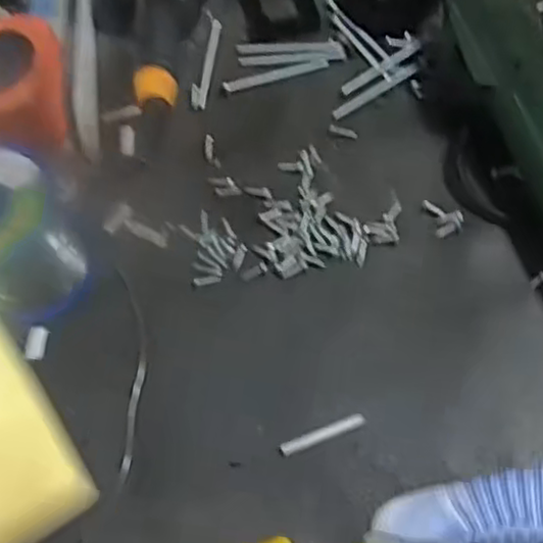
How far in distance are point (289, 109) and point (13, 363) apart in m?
0.236

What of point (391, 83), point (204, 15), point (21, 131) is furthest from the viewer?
point (204, 15)

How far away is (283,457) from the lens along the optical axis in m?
0.313

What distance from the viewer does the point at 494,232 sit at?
35.3cm

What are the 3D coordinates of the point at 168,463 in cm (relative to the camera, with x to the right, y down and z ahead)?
(-4.7, 8.9, 31.8)

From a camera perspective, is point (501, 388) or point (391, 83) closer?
point (501, 388)

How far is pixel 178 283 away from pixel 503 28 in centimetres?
21.7

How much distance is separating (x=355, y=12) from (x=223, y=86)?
0.095 m

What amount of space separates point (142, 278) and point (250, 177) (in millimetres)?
81

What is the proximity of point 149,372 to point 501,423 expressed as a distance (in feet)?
0.559

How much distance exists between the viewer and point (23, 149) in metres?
0.344

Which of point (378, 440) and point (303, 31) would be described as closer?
point (378, 440)

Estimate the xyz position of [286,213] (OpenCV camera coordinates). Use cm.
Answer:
(0.8, -3.0, 37.0)

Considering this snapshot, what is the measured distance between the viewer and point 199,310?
0.354m

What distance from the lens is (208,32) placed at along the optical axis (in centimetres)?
44.0

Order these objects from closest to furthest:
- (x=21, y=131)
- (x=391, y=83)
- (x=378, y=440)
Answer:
(x=378, y=440), (x=21, y=131), (x=391, y=83)

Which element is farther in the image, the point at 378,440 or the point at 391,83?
the point at 391,83

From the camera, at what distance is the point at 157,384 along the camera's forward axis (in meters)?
0.339

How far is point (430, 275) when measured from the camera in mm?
349

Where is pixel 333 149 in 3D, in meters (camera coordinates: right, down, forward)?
(0.035, -0.068, 0.391)

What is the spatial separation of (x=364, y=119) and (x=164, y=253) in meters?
0.137

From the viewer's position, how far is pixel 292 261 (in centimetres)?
35.9

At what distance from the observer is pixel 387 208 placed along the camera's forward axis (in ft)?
1.204
